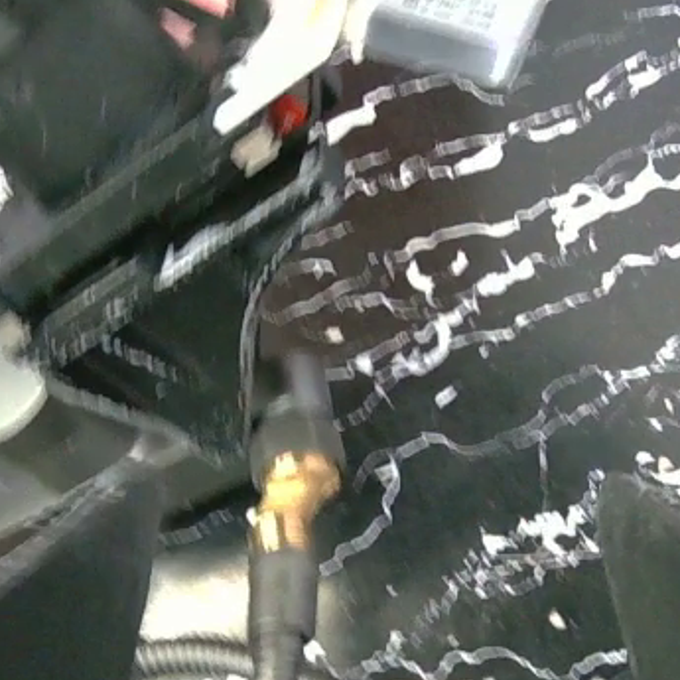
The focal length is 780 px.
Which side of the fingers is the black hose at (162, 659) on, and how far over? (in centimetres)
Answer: 8.4 left
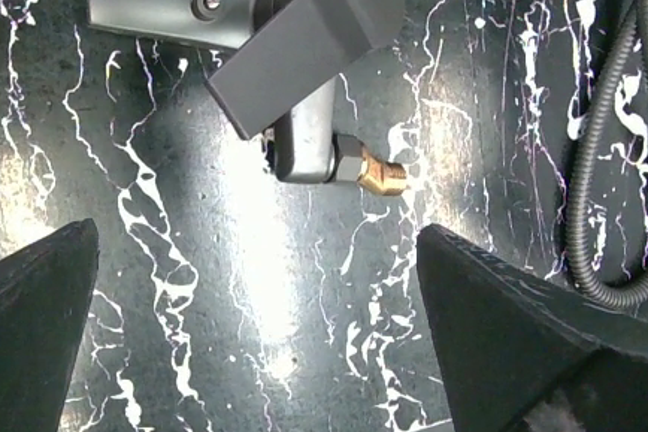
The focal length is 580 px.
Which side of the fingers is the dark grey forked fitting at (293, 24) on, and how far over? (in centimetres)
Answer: 1.2 right
